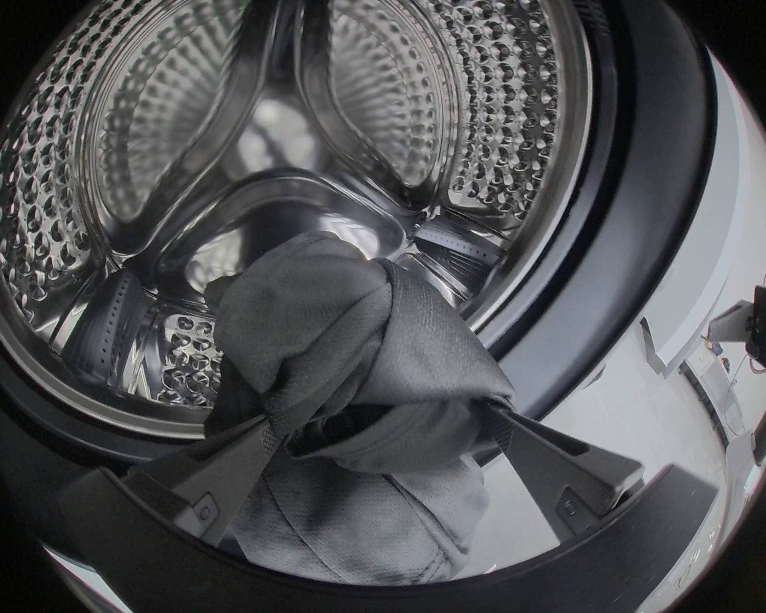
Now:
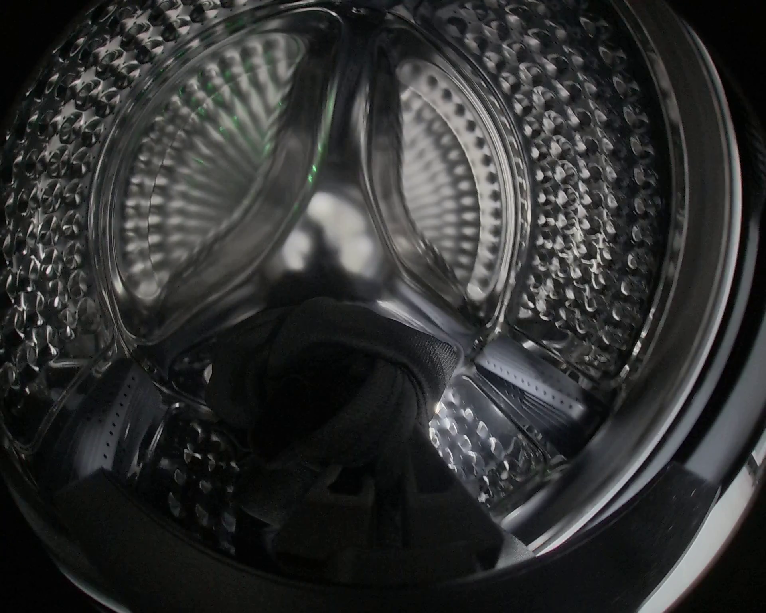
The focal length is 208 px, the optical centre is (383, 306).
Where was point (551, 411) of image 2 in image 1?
[472, 262]
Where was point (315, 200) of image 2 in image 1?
[262, 108]
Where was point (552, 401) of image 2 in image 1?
[474, 254]
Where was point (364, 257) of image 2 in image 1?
[306, 151]
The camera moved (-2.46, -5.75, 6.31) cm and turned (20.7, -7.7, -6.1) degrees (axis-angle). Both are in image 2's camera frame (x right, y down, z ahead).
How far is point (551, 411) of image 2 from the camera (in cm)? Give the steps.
Same point in image 1: (472, 262)
Lens distortion: too large to triangulate
Estimated depth ≈ 16.1 cm
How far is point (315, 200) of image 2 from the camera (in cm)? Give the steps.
Same point in image 1: (262, 108)
Lens distortion: too large to triangulate
Estimated depth ≈ 13.8 cm
